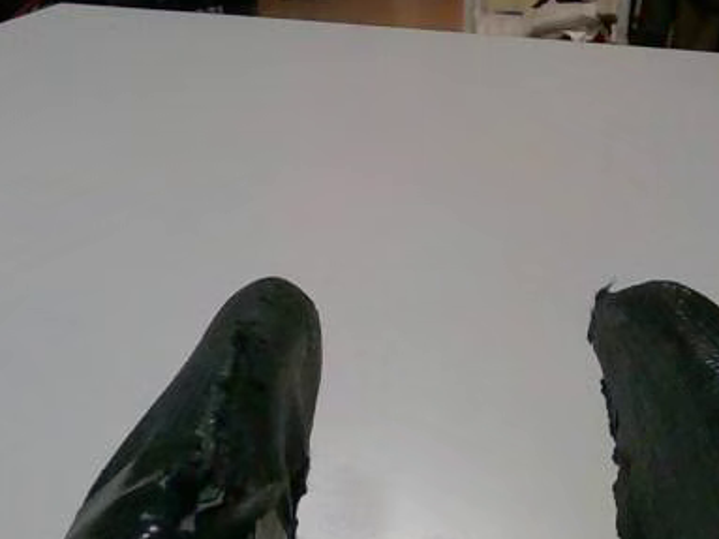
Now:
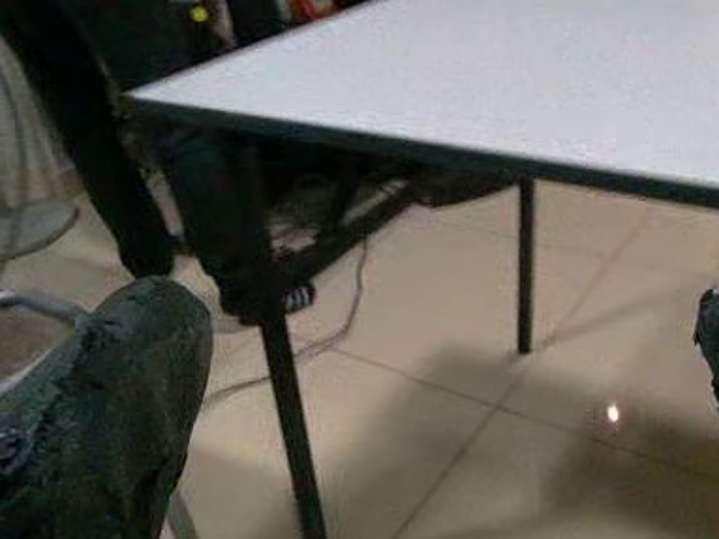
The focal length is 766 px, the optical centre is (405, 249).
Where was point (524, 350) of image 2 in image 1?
hidden
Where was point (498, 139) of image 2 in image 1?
out of view
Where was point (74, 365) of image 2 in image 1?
on the gripper
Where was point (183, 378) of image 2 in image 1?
on the gripper
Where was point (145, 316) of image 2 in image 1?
on the gripper
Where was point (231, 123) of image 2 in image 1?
out of view
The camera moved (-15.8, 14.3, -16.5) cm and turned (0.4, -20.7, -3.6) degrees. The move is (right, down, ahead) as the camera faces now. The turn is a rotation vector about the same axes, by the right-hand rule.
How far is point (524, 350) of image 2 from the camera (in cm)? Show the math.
Match in image 1: hidden, so can't triangulate
Depth by eye ≈ 125.1 cm
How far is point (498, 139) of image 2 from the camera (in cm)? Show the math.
Match in image 1: out of view, so can't triangulate
Depth by eye ≈ 44.3 cm
